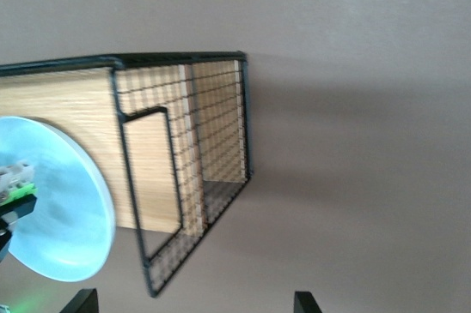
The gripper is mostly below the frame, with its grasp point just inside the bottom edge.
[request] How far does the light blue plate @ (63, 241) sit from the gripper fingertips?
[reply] 26.5 cm
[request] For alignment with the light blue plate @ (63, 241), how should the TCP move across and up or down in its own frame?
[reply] left: 16.4 cm; down: 3.4 cm
